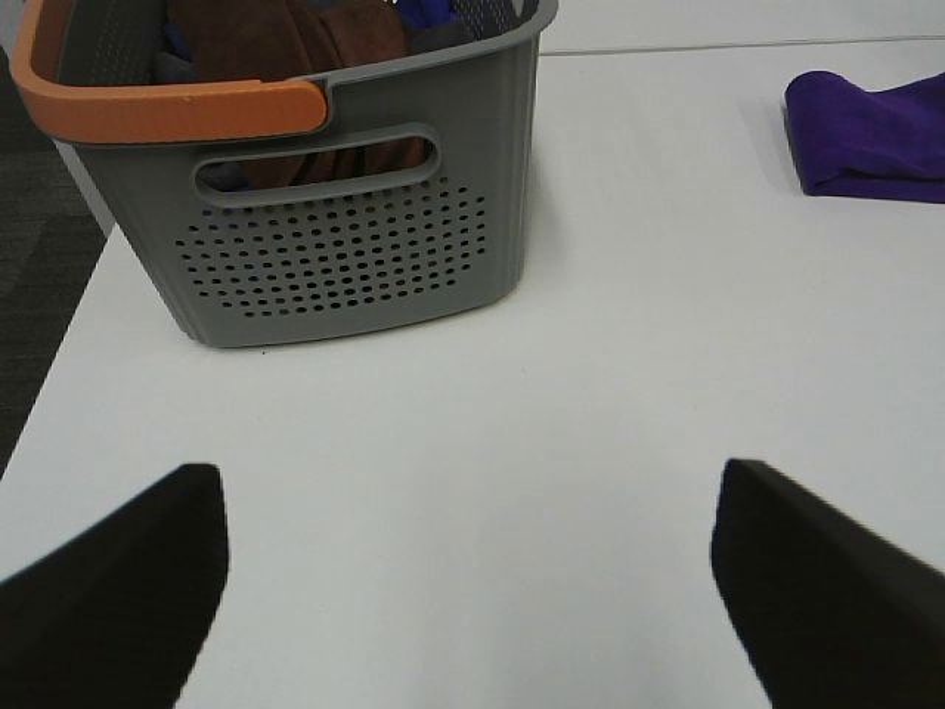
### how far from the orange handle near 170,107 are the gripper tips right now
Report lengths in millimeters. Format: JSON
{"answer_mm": 249}

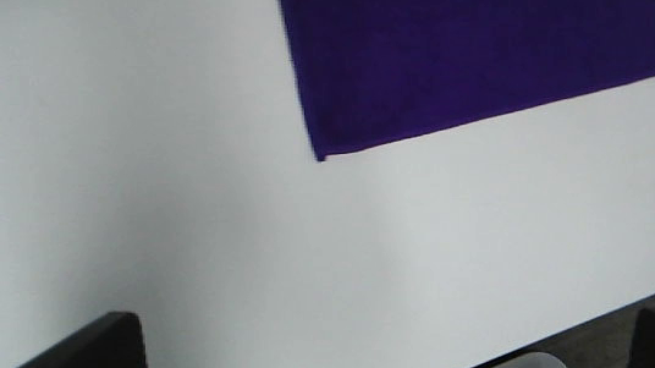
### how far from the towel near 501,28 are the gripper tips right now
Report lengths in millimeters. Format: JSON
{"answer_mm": 274}

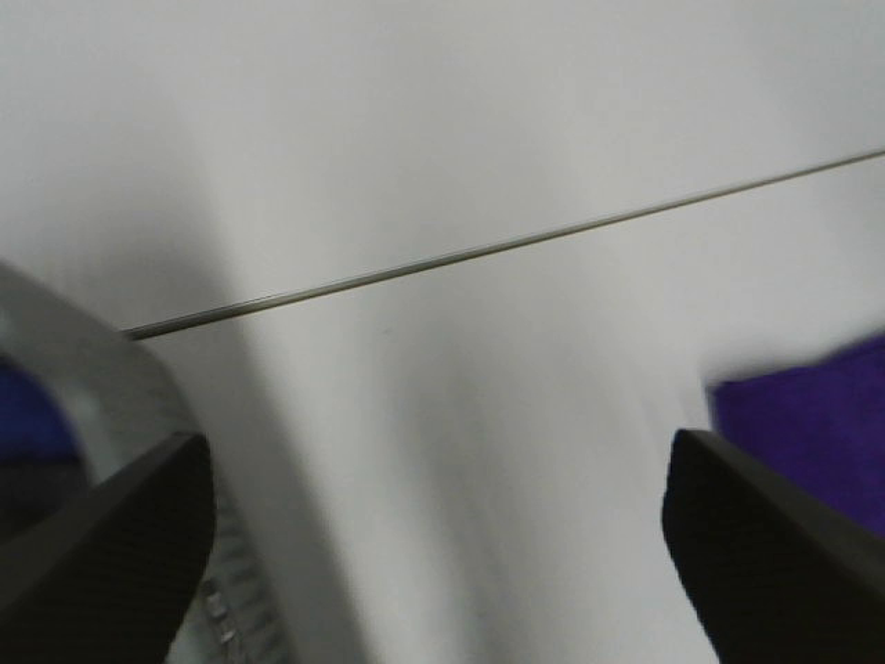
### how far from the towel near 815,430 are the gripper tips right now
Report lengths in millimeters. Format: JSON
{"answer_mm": 300}

